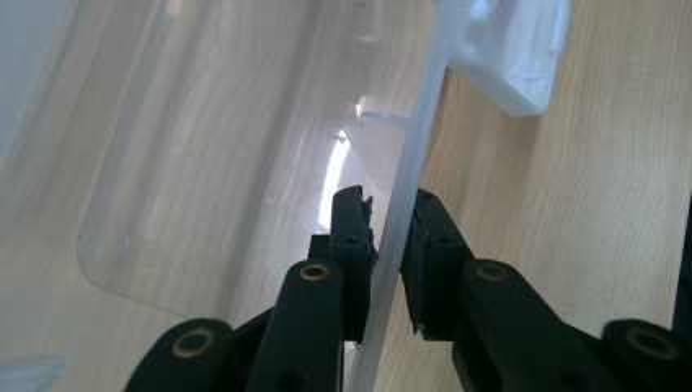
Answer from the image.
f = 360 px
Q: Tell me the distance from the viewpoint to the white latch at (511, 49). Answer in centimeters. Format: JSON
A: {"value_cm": 12.4}
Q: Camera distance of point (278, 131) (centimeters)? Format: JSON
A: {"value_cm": 19.7}
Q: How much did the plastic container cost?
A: The photo doesn't show a price, so I can't tell what it cost.
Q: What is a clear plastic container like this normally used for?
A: It is normally used for storing and carrying things.
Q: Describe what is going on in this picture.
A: A black two-fingered gripper has its fingers on either side of the wall of a clear plastic container. The container rests on a light wood-grain surface, and a white plastic piece sticks out from its side near the top right.
